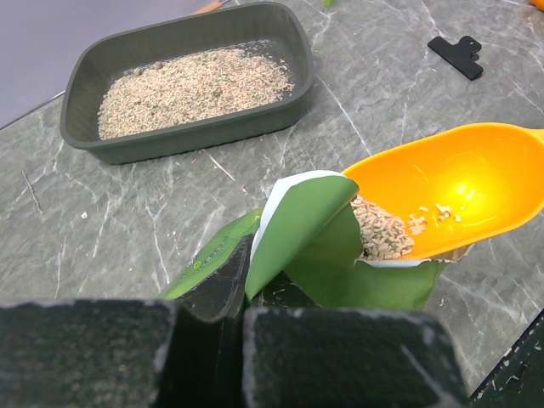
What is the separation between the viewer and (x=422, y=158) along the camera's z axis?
186 mm

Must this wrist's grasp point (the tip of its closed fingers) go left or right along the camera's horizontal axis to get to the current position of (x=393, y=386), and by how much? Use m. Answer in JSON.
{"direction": "right", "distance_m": 0.017}

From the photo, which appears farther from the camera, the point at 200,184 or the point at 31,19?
the point at 31,19

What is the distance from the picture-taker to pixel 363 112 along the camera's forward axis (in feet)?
1.536

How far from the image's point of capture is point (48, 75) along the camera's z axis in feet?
1.942

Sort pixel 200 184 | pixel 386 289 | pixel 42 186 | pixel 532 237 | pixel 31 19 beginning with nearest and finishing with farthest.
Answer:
pixel 386 289
pixel 532 237
pixel 200 184
pixel 42 186
pixel 31 19

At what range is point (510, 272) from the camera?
1.084ft

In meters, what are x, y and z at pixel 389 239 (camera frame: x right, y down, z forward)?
(0.061, 0.017, 0.171)

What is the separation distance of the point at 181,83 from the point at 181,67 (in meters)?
0.052

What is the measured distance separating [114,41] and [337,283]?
0.583 metres

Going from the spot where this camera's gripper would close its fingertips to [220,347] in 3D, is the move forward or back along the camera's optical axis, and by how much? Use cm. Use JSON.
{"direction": "back", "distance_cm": 10.1}

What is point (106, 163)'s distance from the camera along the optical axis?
19.04 inches

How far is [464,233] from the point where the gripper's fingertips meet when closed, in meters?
0.113

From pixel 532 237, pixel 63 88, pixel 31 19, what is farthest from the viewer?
pixel 63 88

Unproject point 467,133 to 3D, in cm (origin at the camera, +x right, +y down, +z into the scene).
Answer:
(10.6, -3.9, 17.7)

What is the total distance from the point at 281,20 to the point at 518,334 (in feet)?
1.707

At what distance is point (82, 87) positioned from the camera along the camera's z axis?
0.515 metres

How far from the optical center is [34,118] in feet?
1.846

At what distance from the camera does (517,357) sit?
0.957ft

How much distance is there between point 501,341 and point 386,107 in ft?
1.033

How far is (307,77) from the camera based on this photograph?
1.400ft

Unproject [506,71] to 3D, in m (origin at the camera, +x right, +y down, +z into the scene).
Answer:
(0.338, -0.193, 0.473)

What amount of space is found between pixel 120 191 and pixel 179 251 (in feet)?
0.446

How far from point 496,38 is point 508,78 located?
94 millimetres

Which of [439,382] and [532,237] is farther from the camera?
[532,237]

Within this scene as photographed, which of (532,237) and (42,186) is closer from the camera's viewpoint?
(532,237)

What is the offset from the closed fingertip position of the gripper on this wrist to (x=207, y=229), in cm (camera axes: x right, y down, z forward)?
(-7.0, 1.1, 25.3)
